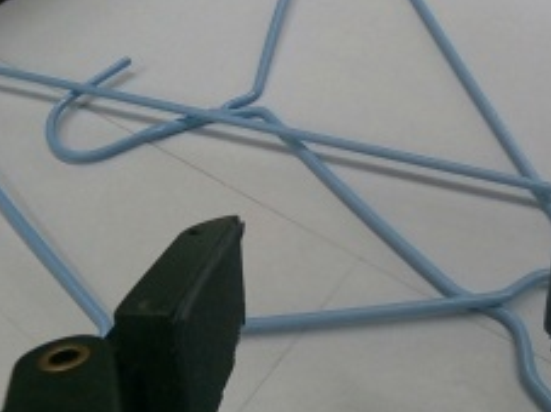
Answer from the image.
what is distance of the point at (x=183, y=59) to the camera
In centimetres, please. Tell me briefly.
Along the camera's viewing axis, the point at (x=183, y=59) is 28.8 centimetres out.
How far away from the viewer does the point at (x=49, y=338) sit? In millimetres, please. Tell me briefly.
Measured from the camera, the point at (x=49, y=338) is 201 millimetres away.
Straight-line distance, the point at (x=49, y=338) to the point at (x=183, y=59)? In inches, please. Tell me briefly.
Measured in 3D, the distance from the point at (x=49, y=338) to the point at (x=183, y=59) is 6.1 inches.
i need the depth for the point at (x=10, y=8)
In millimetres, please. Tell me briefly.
The z-distance from the camera to the point at (x=10, y=8) is 346 millimetres.
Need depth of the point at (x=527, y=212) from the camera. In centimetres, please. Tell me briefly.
Along the camera's viewing axis, the point at (x=527, y=212) is 19.1 centimetres out.
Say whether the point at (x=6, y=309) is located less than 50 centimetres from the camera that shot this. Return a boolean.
true
